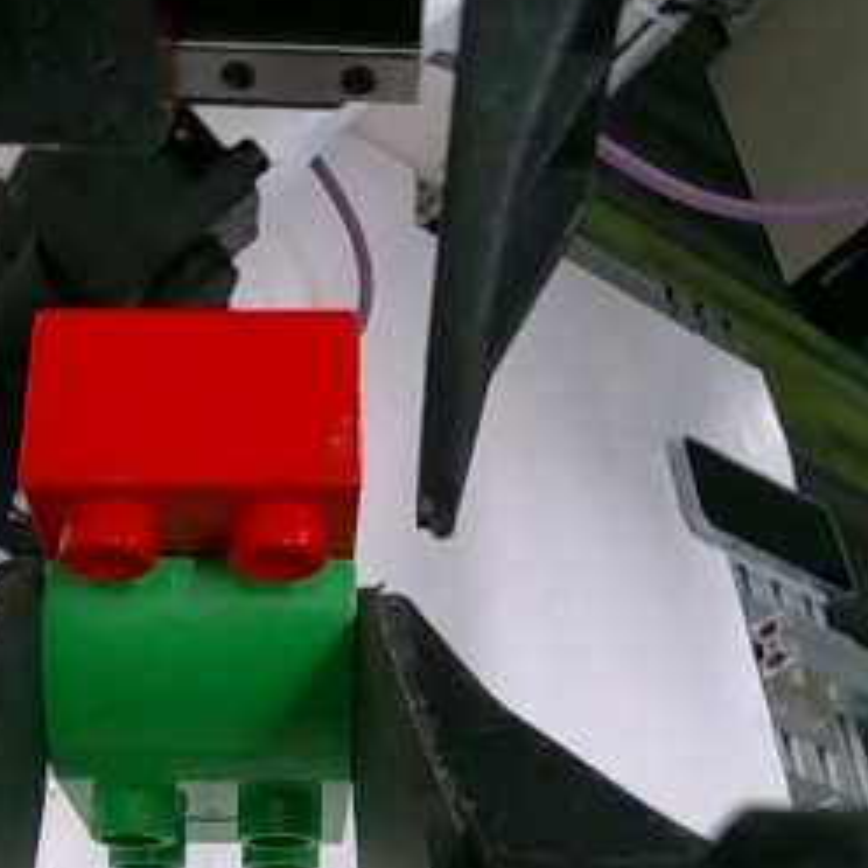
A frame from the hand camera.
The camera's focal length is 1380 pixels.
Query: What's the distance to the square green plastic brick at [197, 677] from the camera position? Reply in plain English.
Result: Estimated at 13.8 cm.
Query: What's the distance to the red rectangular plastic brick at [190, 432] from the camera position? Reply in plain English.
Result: Estimated at 12.9 cm.
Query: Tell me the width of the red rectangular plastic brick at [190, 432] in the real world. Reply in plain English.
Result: I'd say 3.1 cm.
